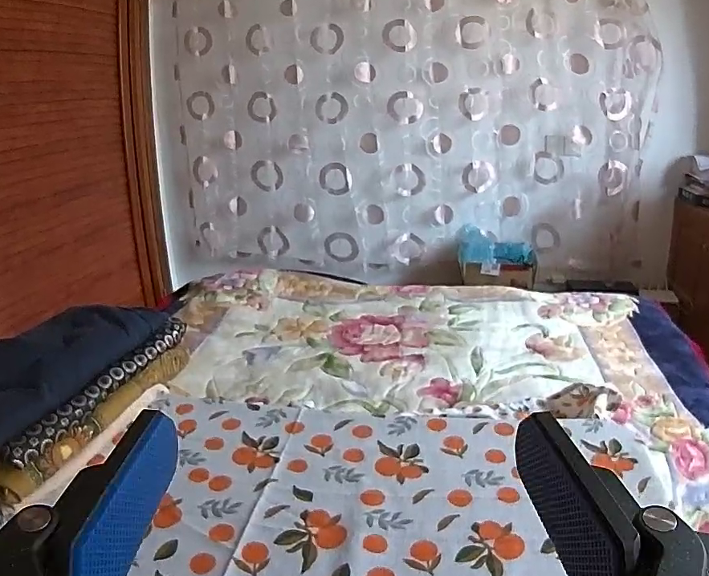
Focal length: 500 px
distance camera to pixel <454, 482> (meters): 0.38
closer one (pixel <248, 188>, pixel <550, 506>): pixel <550, 506>
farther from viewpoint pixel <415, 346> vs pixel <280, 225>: pixel <280, 225>
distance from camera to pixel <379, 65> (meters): 1.96
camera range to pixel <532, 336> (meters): 1.20
